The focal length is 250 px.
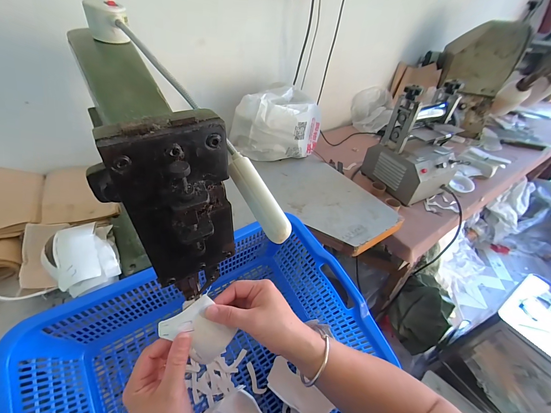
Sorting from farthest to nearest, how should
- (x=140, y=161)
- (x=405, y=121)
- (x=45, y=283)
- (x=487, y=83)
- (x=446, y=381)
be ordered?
(x=487, y=83)
(x=446, y=381)
(x=405, y=121)
(x=45, y=283)
(x=140, y=161)

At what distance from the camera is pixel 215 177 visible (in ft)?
0.615

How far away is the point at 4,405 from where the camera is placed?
31.6 centimetres

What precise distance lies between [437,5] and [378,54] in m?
0.319

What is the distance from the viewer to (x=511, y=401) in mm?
673

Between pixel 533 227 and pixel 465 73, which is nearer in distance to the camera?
pixel 465 73

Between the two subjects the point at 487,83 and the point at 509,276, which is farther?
the point at 509,276

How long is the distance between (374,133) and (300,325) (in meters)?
0.987

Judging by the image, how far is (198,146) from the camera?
16.4 cm

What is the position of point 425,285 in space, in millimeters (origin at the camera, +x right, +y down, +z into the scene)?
(526, 279, 866)

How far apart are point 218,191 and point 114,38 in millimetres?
218

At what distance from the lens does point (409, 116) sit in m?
0.641

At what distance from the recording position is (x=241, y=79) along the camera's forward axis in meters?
0.724

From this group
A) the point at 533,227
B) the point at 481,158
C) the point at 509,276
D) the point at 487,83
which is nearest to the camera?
the point at 481,158

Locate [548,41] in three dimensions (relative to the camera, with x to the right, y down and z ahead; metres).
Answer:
(1.032, -0.623, 0.933)

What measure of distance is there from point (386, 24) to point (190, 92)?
91.4 cm

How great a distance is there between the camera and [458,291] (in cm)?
120.3

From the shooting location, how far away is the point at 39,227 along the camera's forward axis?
1.519 feet

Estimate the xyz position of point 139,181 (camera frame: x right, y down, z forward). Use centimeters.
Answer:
(-8.6, -1.6, 15.6)

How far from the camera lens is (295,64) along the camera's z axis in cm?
82.1

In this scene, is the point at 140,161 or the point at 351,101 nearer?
the point at 140,161

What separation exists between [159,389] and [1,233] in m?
0.444

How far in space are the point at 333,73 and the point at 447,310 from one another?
0.994m
